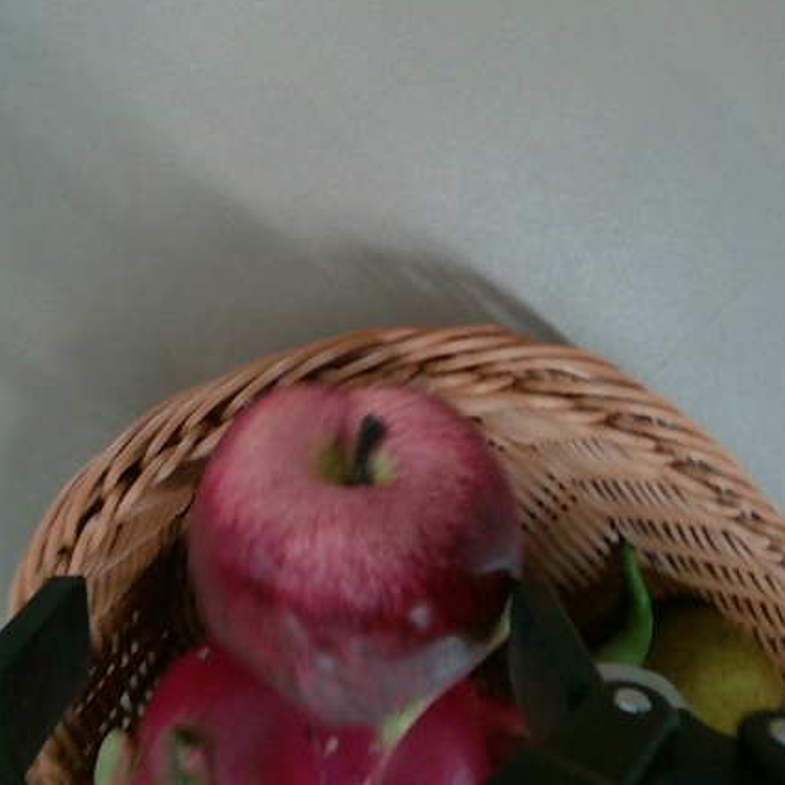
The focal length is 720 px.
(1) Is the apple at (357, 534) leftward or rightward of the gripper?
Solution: Right.
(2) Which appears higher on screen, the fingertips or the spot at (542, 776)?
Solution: The fingertips.
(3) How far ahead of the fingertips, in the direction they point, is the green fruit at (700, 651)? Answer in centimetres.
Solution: 8.2 cm.
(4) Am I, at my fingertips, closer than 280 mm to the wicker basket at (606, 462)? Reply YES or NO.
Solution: YES.
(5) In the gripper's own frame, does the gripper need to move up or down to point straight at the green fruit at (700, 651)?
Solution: Down.
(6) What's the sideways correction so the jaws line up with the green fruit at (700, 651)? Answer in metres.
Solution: Right 0.136 m.
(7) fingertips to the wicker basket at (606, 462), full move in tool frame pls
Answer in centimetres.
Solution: Right 9.3 cm, up 2.1 cm and forward 6.2 cm.
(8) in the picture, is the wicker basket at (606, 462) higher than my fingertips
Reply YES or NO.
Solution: YES.
